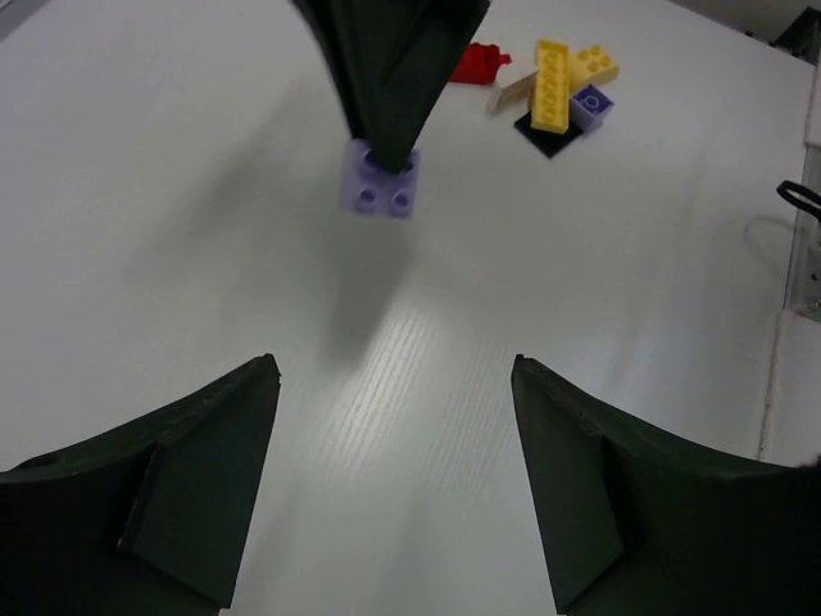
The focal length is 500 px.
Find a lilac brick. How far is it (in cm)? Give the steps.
Location: (375, 191)
Opposite edges: (342, 174), (416, 183)
Size in pixels = √((416 − 342)² + (183 − 174)²) = 75 px
Actual size ≈ 3.4 cm
Distance from the camera = focal length × actual size ÷ size in pixels = 500 × 3.4 ÷ 75 = 22.7 cm
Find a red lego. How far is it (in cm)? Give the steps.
Location: (477, 69)
Opposite edges: (472, 83), (494, 45)
Size in pixels = √((494 − 472)² + (83 − 45)²) = 44 px
Actual size ≈ 4.0 cm
Distance from the camera = focal length × actual size ÷ size in pixels = 500 × 4.0 ÷ 44 = 45.5 cm
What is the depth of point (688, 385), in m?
0.39
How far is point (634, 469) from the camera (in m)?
0.07
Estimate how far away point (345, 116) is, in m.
0.24
